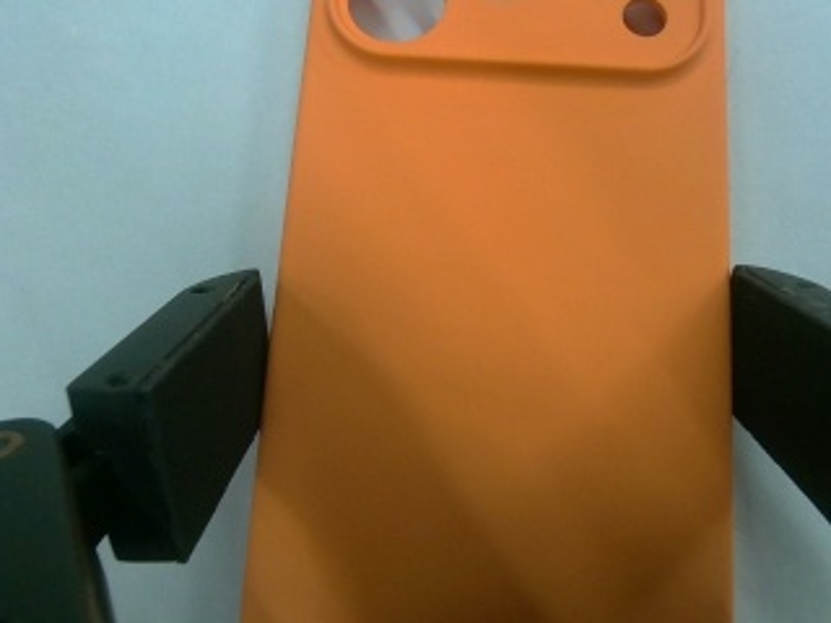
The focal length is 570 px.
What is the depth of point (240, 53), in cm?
11.1
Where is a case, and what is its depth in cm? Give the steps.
Pixel: (502, 260)
Endpoints: (276, 311), (728, 311)
Size in the image = 728 - 276 = 452 px
Actual size: about 6.7 cm
Depth = focal length * actual size / size in the image = 570 * 6.7 / 452 = 8.4 cm
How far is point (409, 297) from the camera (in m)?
0.084
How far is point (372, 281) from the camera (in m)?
0.084
